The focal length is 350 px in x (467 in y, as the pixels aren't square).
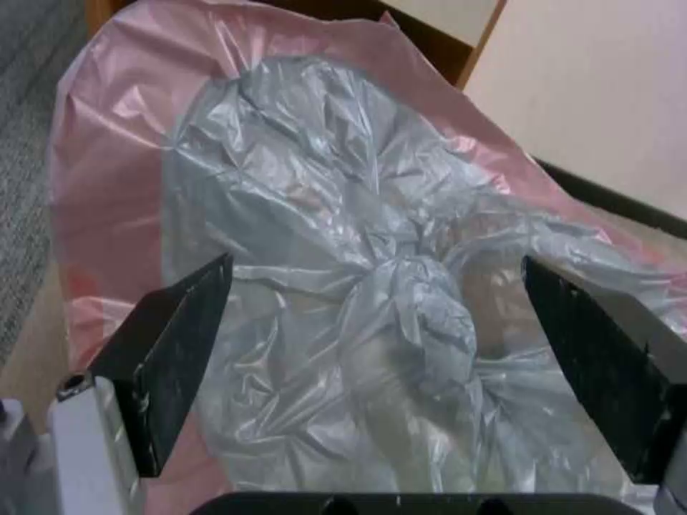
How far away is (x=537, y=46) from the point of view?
73.7 cm

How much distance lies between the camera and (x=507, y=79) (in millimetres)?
773

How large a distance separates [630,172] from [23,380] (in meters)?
1.294

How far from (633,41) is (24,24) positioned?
3.727 ft

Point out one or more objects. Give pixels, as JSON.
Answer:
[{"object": "bag", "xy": [371, 300]}]

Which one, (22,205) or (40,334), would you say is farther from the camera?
(22,205)

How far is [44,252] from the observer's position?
38.7 cm

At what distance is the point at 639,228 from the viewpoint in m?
1.055

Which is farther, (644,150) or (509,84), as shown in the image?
(644,150)

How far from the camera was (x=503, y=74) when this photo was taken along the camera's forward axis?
0.765m

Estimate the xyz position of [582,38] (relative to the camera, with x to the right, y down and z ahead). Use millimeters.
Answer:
(496, -344, 740)

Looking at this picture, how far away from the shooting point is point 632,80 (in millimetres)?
809

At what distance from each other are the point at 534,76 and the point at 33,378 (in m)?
0.922

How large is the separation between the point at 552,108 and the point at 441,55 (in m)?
0.567

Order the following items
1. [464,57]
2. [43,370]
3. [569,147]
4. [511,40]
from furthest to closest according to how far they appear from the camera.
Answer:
1. [569,147]
2. [511,40]
3. [464,57]
4. [43,370]

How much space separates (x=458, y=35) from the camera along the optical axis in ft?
1.211

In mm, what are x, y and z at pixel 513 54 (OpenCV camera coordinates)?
(352, -319, 742)

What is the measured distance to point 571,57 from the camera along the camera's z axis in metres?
0.761
